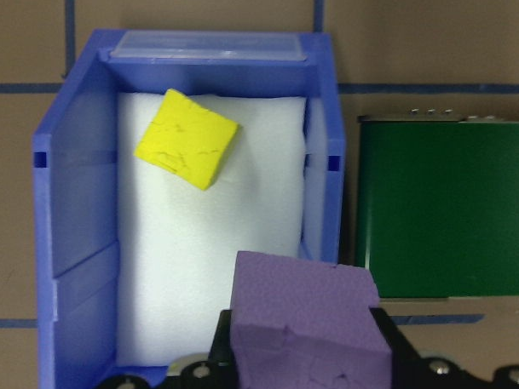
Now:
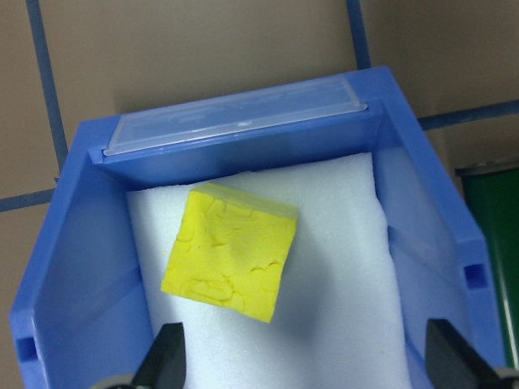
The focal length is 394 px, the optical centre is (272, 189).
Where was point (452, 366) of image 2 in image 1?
on the gripper
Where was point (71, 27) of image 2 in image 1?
out of view
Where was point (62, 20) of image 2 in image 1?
out of view
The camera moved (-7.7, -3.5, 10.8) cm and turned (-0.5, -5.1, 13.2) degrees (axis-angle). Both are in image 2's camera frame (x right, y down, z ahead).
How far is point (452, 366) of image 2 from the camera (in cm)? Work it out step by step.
Match in image 1: it moves with the camera, so can't triangulate
Depth: about 12.0 cm
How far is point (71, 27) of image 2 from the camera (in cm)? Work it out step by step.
Match in image 1: out of view, so can't triangulate
Depth: about 30.8 cm
